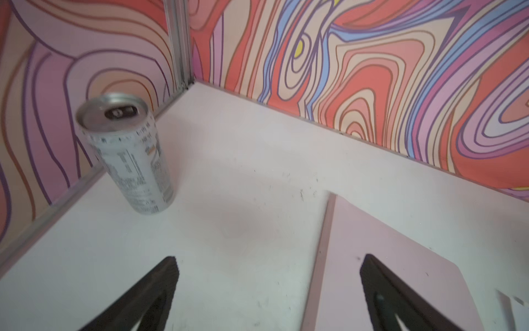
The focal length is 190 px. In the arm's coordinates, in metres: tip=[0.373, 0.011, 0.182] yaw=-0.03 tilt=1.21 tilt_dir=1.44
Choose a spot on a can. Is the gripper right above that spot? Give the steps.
Can: at (114, 119)
Where the gripper would land: (230, 311)
Error right in the picture: about -0.128 m
Error up in the picture: about 0.111 m
Picture right, in the arm's axes = (cos(yaw), sin(yaw)) = (cos(-0.03), sin(-0.03)) = (1.000, -0.030)
Picture up, in the arm's axes = (-sin(yaw), cos(yaw)) = (0.030, 1.000)
Move = error right * picture right + error up * picture up = -0.128 * (1.000, -0.030) + 0.111 * (0.030, 1.000) = (-0.125, 0.115) m
Target = tip + move = (0.373, 0.011) + (-0.125, 0.115) = (0.248, 0.126) m
Distance to move = sqrt((-0.125)^2 + 0.115^2) = 0.170 m
Lined up (within 0.02 m)? 0.170 >= 0.02, so no
